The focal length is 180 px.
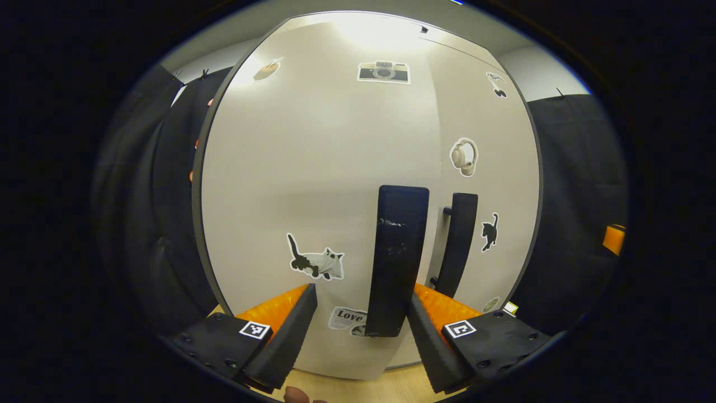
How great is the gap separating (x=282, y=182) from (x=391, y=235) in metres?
0.103

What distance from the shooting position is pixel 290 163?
0.470 feet

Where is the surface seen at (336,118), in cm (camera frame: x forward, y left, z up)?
(13.9, 1.8, 8.3)

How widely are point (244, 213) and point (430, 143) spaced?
0.186m

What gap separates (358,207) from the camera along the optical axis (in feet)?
0.471

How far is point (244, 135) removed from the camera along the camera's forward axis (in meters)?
0.142

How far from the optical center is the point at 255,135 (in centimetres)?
14.2

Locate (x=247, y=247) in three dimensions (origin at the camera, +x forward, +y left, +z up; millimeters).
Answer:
(152, 111, -51)

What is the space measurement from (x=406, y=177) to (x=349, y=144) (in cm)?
5.6

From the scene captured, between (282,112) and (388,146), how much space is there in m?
0.107

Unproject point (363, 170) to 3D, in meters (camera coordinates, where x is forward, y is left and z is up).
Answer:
(0.141, -0.005, 0.029)

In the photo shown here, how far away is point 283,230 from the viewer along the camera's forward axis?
0.485ft

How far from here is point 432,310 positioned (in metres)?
0.092

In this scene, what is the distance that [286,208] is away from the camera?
14.6 centimetres

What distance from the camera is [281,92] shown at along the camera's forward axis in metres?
0.138

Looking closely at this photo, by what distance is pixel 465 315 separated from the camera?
7.6 cm

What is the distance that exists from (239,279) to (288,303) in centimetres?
10.2
